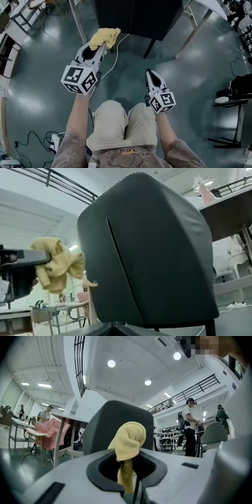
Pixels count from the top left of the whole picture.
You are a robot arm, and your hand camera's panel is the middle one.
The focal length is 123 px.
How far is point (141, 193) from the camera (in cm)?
28.3
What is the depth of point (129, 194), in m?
0.301
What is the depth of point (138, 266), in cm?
30.9
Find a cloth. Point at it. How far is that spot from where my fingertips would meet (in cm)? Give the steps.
Where the fingertips would meet: pixel (106, 318), depth ≈ 10.7 cm
Cloth: pixel (57, 263), depth ≈ 26.8 cm
Ahead = object depth - fingertip depth = 26.8 - 10.7 = 16.1 cm
Right of the fingertips ≈ -12.3 cm
Down from the fingertips ≈ -4.6 cm
Straight-line distance = √(ahead² + right² + down²) = √(16.1² + (-12.3)² + (-4.6)²) = 20.8 cm
